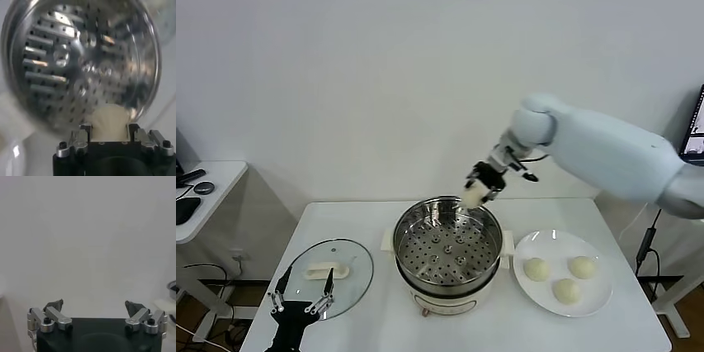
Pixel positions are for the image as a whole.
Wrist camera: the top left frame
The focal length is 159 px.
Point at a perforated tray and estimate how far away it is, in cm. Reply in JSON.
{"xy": [86, 67], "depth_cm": 35.6}
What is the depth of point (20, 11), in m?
0.257
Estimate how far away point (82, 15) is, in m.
0.342
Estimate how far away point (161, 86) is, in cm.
59.5
